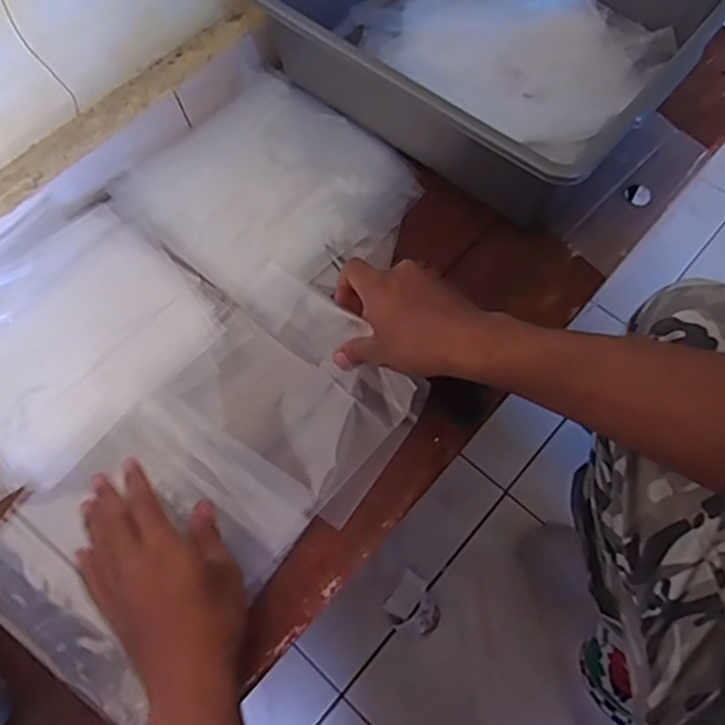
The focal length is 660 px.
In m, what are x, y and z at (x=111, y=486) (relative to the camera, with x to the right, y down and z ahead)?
(-0.194, 0.095, 0.519)

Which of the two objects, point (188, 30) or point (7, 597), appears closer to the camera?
point (7, 597)

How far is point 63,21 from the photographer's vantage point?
0.60m

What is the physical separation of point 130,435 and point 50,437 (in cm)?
7.2

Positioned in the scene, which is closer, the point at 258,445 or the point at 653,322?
the point at 653,322

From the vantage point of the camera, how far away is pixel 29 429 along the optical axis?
0.57 metres

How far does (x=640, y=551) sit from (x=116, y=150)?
605mm

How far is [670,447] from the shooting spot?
1.408 feet

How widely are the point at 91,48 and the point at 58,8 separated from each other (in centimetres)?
4.8

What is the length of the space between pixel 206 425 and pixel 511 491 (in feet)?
1.44

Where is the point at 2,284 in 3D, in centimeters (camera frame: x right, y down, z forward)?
(-33.3, -7.3, 61.4)

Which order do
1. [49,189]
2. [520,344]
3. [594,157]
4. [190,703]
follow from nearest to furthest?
[190,703] < [520,344] < [594,157] < [49,189]

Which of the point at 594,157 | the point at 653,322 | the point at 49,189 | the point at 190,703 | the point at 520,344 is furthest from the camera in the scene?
the point at 49,189

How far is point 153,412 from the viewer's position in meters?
0.57

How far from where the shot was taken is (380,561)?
830 millimetres

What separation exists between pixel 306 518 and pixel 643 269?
0.74m

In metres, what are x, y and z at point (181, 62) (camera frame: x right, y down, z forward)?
(-0.193, -0.320, 0.695)

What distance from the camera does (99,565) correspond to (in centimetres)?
48.6

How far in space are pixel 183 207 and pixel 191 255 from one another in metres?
0.06

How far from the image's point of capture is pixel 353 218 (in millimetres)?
658

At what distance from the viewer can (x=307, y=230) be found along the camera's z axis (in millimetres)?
654

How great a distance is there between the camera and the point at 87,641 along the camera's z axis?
20.23 inches

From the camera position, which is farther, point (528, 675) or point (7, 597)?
point (528, 675)
